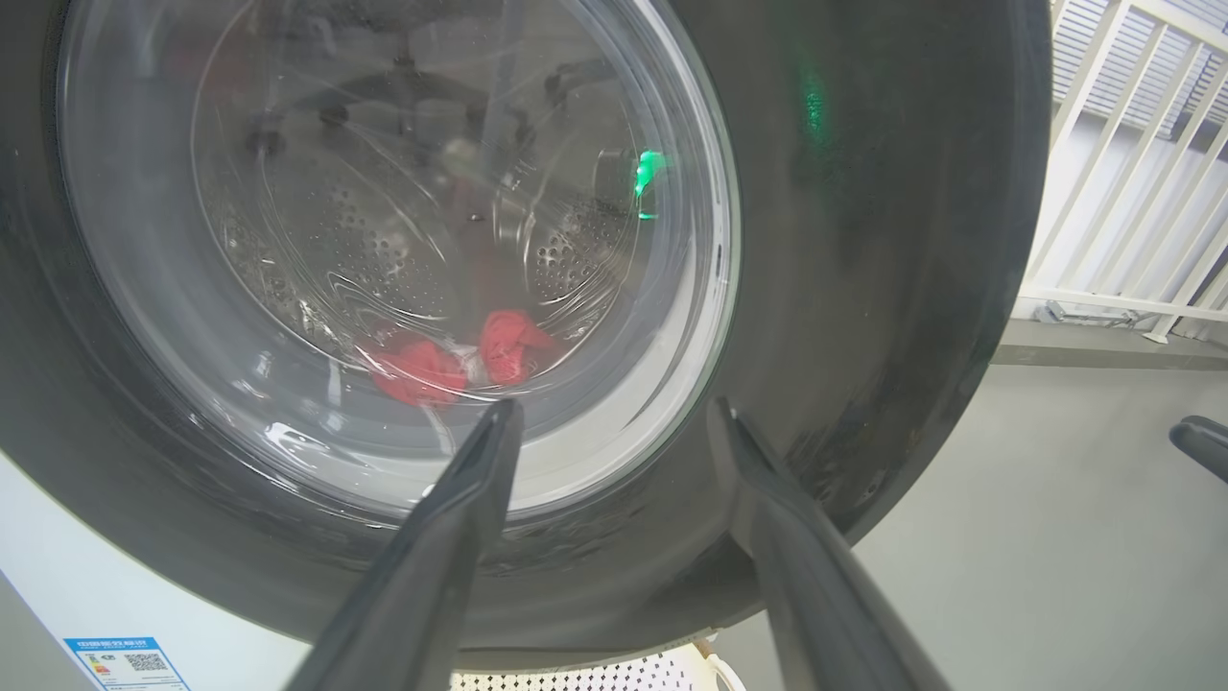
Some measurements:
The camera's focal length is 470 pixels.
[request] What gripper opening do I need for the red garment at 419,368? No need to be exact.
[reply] About 3 in, judging by the image.
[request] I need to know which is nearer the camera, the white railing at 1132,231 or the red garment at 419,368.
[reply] The red garment is closest.
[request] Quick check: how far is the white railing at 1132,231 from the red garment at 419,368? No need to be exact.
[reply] Estimated: 90 in.
